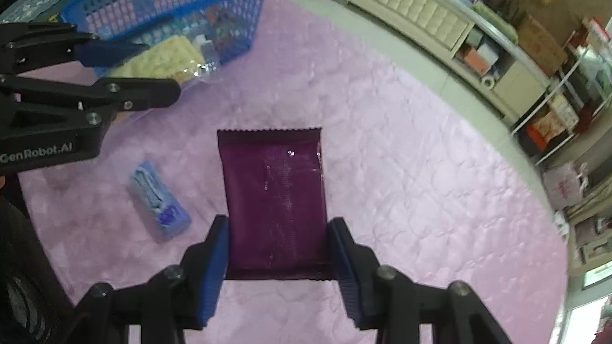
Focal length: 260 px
Pushing the small blue pack @ (x=159, y=203) leftward: does that bring it nearer the image centre?
=> No
Would the lens need a longer focus distance for the purple packet @ (x=274, y=199) than for the small blue pack @ (x=159, y=203)?
=> No
Which side should I shove the small blue pack @ (x=159, y=203) from, right or left, so it slides out of the frame across the closer side edge?
=> Right
